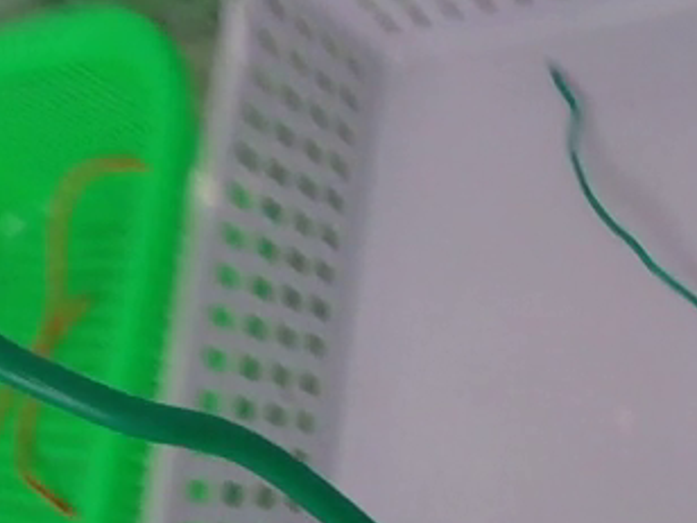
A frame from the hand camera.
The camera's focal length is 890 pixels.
Which sits closer to the camera, the spot at x=55, y=245 or the spot at x=379, y=218, in this frame?

spot at x=379, y=218

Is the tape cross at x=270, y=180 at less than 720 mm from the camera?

tape cross not found

Checking: how far is the spot at x=71, y=315 from the purple basket at x=286, y=313, in millimeters? Just the number.

169

